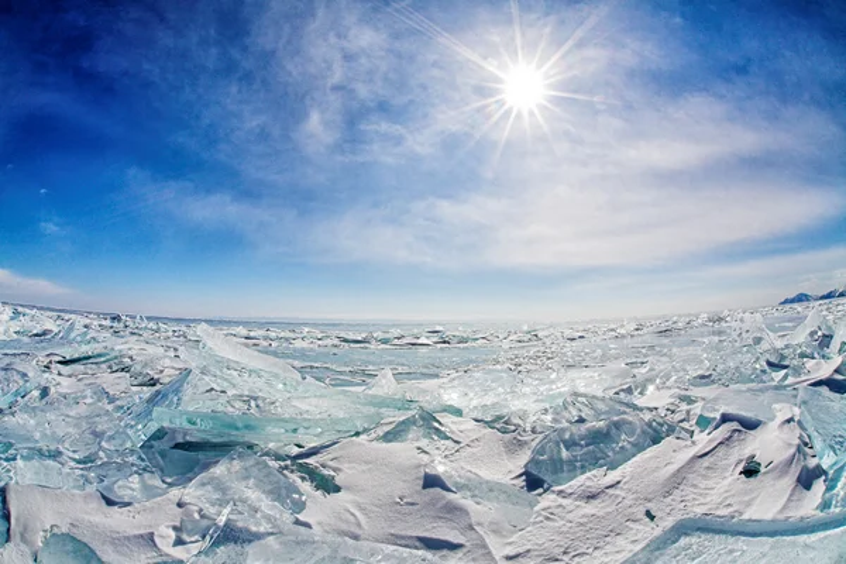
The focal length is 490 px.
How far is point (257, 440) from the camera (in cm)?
248.6
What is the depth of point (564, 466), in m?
2.145
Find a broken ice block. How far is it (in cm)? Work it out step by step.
Pixel: (594, 446)
Endpoints: (526, 467), (674, 426)
Span in pixels = √((674 − 526)² + (467 − 426)²) = 154 px
Real span ≈ 70.0 cm
Depth = focal length × real span / span in pixels = 490 × 70.0 / 154 = 222.7 cm
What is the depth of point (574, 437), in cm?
226.9
